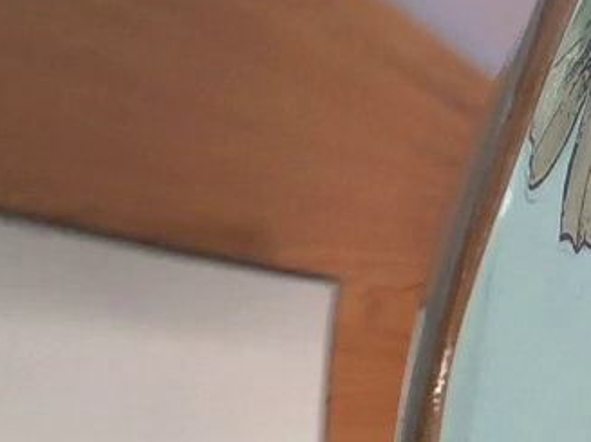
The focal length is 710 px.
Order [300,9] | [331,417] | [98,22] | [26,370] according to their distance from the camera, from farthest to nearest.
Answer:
[300,9]
[331,417]
[98,22]
[26,370]

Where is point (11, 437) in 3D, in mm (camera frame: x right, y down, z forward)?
(-81, 63, 212)

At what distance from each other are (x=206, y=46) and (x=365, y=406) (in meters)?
0.185

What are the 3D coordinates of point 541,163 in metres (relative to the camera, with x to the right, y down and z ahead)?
(0.042, -0.010, 0.117)

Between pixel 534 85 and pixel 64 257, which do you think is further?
pixel 64 257

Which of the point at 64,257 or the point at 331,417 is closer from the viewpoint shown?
the point at 64,257

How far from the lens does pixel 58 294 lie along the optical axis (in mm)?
235

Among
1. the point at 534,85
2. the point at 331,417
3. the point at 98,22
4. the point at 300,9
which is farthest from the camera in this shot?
the point at 300,9

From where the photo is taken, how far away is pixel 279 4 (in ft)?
1.205

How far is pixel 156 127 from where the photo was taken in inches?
11.44

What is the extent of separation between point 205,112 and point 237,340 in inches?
3.93

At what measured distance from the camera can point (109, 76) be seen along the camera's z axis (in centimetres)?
27.9

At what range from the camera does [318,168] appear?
1.188 ft

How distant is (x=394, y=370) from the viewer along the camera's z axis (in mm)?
372

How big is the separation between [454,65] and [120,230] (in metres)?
0.320

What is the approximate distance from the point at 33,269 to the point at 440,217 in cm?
27.4

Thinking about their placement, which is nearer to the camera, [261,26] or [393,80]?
[261,26]

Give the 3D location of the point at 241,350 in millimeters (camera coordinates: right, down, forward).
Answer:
(-20, 50, 275)

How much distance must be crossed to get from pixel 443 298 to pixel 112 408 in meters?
0.181

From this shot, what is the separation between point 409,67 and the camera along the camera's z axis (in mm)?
456

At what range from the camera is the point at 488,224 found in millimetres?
78

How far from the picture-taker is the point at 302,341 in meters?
0.292

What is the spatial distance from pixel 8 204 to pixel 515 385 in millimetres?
176
